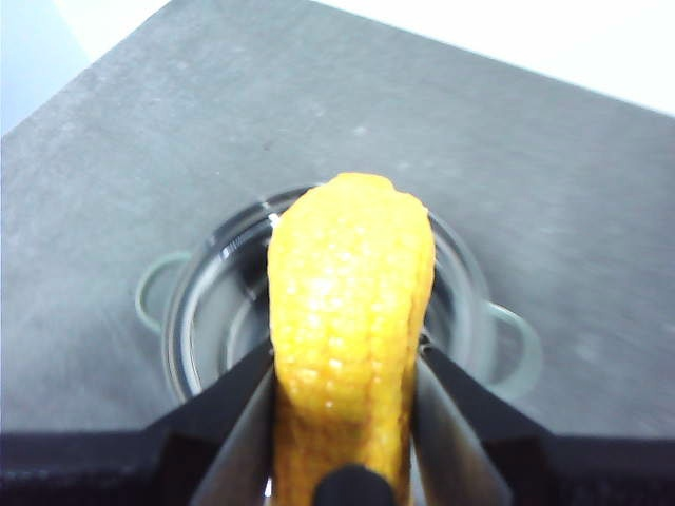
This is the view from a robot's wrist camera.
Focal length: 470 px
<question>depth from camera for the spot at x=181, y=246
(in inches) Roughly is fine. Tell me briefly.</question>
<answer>The spot at x=181, y=246 appears at a camera distance of 22 inches.</answer>
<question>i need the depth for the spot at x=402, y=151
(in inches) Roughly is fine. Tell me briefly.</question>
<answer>The depth of the spot at x=402, y=151 is 24 inches.</answer>
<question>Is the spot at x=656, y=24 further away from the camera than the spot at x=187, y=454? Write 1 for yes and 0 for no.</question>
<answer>1</answer>
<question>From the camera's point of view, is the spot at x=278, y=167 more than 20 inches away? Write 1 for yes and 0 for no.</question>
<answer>1</answer>
